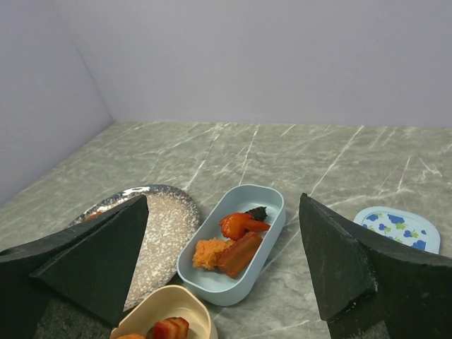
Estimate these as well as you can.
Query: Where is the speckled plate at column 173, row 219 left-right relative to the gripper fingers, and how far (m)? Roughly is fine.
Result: About 0.10 metres left, I think.
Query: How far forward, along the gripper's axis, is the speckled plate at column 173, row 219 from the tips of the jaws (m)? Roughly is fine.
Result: About 0.16 metres along the axis.
